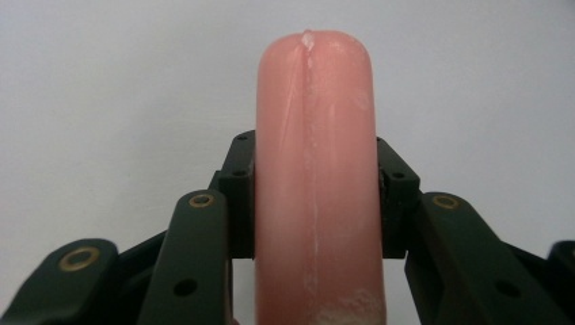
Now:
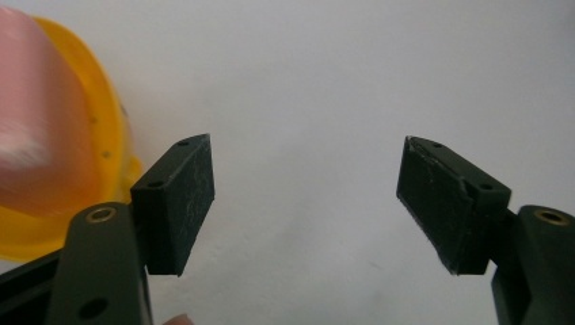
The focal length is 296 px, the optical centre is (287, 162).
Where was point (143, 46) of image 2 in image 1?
out of view
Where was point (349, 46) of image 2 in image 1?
[151, 52]
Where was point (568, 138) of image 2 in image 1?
[471, 116]
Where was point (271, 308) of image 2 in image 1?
out of view
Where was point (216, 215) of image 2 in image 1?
out of view
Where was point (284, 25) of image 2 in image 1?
[51, 42]
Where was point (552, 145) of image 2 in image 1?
[447, 133]
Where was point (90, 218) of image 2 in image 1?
on the gripper
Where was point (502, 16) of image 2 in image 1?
out of view
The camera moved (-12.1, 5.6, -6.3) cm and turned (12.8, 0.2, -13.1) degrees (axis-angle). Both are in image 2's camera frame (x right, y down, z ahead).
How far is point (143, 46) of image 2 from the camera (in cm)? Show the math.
In image 1: out of view, so can't triangulate
Depth by eye ≈ 21.5 cm
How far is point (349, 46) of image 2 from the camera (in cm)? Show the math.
In image 1: (151, 52)
Lens distortion: small
Without the rotation = (151, 52) rotated by (-12.8, -0.2, 13.1) degrees = (178, 96)
Disparity in x = 178 − 349 = -171 px
Pixels from centre = 178 − 287 = -109 px
Depth = (focal length × move right − pixels from centre × move ahead) / disparity = (296 × (-12.1) − (-109) × (-6.3)) / (-171) = (-3581.6 − 686.7) / (-171) = -4268.3 / (-171) = 25.0 cm
